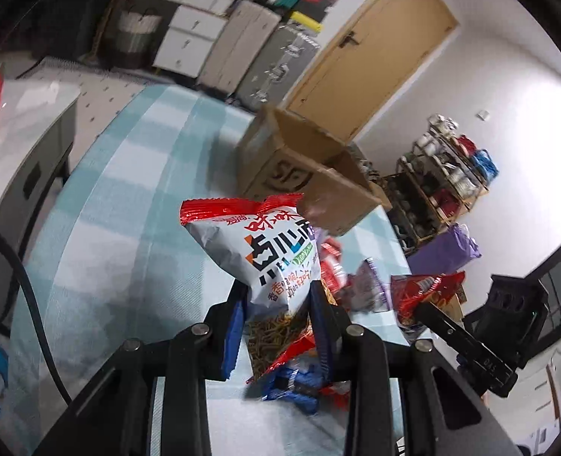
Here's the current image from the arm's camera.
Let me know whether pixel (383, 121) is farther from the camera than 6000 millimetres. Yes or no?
No
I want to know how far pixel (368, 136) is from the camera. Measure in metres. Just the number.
3.121
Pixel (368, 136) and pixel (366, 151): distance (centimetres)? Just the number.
27.8
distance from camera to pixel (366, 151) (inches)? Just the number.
121.2
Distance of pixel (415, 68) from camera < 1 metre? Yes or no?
No
